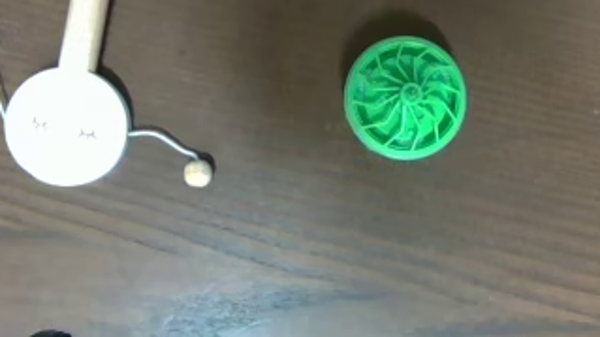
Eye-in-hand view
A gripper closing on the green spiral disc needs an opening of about 5.1 cm.
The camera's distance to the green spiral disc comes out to 25.2 cm.
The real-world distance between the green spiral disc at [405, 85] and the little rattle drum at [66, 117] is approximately 14.4 cm.
